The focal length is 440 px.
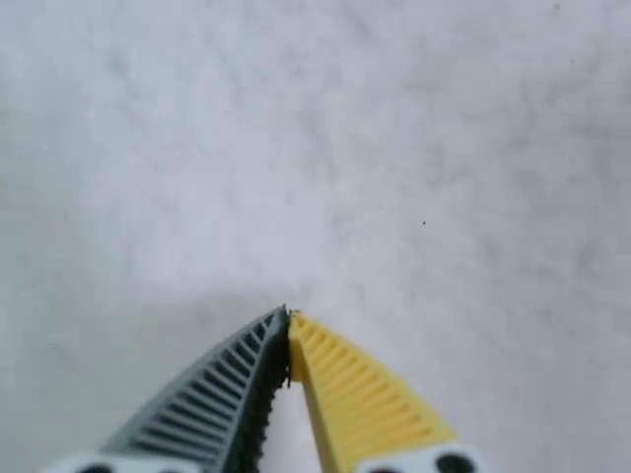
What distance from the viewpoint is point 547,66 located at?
0.523ft

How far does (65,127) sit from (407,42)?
129 mm

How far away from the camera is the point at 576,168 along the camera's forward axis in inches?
5.96

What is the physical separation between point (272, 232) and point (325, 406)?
2.77 inches

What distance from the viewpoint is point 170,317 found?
0.15 metres

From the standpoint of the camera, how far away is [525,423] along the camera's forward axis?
5.36 inches

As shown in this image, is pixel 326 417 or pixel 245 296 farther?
pixel 245 296

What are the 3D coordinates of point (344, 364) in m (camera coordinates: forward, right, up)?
(0.107, 0.006, -0.031)

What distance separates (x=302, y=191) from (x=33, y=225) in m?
0.09

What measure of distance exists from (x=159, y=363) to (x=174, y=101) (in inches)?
3.63

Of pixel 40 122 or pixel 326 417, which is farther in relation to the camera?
pixel 40 122

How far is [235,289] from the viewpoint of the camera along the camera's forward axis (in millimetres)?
148

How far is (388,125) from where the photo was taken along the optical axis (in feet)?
0.52

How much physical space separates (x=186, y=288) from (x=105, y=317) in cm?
2.8

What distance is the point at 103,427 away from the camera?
140 mm

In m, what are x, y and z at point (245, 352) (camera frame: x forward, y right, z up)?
(0.108, -0.017, -0.028)

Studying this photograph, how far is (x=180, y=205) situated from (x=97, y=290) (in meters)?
0.04

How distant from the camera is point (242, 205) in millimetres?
154

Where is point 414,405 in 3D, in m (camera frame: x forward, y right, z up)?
(0.092, 0.020, -0.035)

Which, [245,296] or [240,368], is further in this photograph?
[245,296]

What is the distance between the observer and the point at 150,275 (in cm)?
15.0
